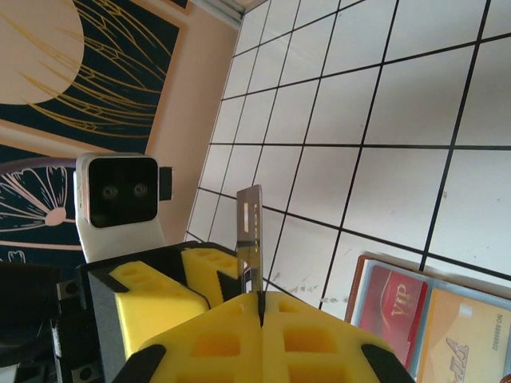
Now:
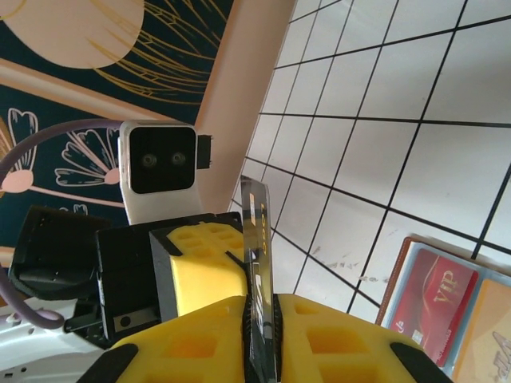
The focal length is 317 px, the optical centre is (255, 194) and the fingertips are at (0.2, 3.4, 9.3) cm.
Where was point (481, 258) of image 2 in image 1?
[428, 270]
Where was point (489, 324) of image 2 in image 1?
[442, 331]
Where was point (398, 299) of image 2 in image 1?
[359, 317]
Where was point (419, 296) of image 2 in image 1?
[378, 312]
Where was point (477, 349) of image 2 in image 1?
[435, 356]
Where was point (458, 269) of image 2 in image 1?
[409, 281]
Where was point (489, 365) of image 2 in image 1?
[446, 371]
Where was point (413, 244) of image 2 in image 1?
[367, 262]
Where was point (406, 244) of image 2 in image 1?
[360, 262]
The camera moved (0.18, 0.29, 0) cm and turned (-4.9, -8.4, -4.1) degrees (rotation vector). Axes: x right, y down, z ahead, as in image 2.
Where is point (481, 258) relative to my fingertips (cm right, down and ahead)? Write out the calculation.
Match in image 1: (428, 270)
Lens distortion: small
Corrected for the turn = (428, 270) rotated by (4.9, 8.4, 4.1) degrees = (484, 262)
Parallax in y = 262 - 258 = 4 px, too small to triangulate
Depth ≈ 25.9 cm
Right of the camera ≈ 18.7 cm
Down from the camera ≈ 5.3 cm
Offset = (right, down, depth) - fingertips = (18.7, 5.3, 25.9) - (0.2, 3.4, 9.3) = (18.5, 1.9, 16.6) cm
Between the fingers? no
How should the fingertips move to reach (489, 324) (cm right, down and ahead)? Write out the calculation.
Match in image 1: (442, 331)
Lens distortion: small
Corrected for the turn = (442, 331) rotated by (4.9, 8.4, 4.1) degrees = (492, 327)
Parallax in x = 492 - 489 = 3 px, too small to triangulate
Depth ≈ 23.3 cm
Right of the camera ≈ 17.4 cm
Down from the camera ≈ 9.7 cm
Offset = (right, down, depth) - fingertips = (17.4, 9.7, 23.3) - (0.2, 3.4, 9.3) = (17.2, 6.3, 14.0) cm
Between the fingers? no
